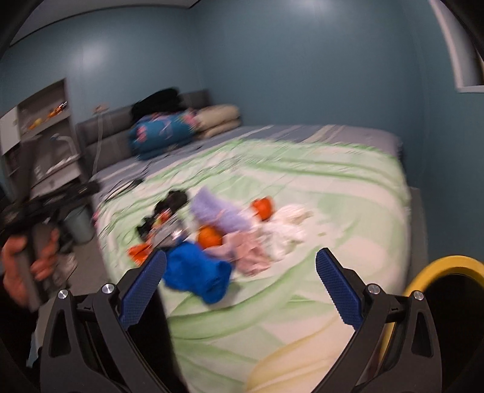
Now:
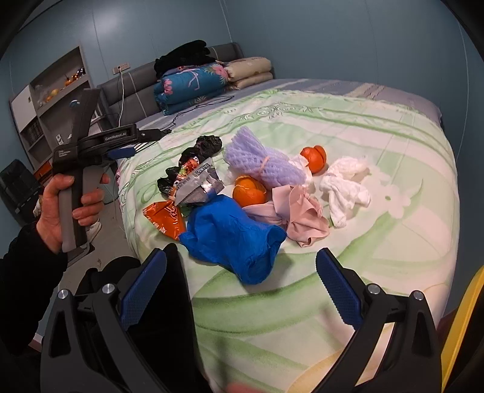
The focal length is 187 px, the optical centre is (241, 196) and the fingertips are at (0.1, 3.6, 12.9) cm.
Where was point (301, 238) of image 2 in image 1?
[247, 270]
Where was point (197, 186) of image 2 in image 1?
[168, 234]
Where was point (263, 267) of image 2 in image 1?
[219, 291]
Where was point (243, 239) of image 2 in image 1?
[204, 272]
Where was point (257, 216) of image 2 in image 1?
[214, 255]
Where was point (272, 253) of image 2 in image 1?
[225, 282]
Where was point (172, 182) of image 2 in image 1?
[148, 230]
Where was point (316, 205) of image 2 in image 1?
[257, 246]
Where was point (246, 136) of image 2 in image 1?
[205, 194]
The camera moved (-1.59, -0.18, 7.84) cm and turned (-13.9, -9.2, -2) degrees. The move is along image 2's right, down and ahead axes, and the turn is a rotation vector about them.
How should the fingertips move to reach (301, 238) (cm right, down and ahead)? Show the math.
Match in image 1: (247, 270)
Lens distortion: too large to triangulate
Estimated depth ≈ 19.7 cm
Right of the camera ≈ 6.7 cm
Down from the camera ≈ 4.7 cm
Offset = (right, down, depth) - fingertips = (6.7, 4.7, 19.7) - (0.1, 3.6, 12.9) = (6.6, 1.1, 6.8) cm
Between the fingers? no
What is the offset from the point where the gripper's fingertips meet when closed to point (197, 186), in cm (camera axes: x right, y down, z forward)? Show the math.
Match in image 1: (168, 234)
Lens distortion: small
Corrected for the turn = (168, 234) rotated by (13.9, 9.2, 2) degrees = (201, 185)
Disparity in x = 201 - 197 = 4 px, too small to triangulate
Estimated depth ≈ 22.3 cm
Right of the camera ≈ -5.4 cm
Down from the camera ≈ -1.3 cm
Offset = (right, down, depth) - fingertips = (-5.4, -1.3, 22.3) - (0.1, 3.6, 12.9) = (-5.5, -4.9, 9.4) cm
Between the fingers? no
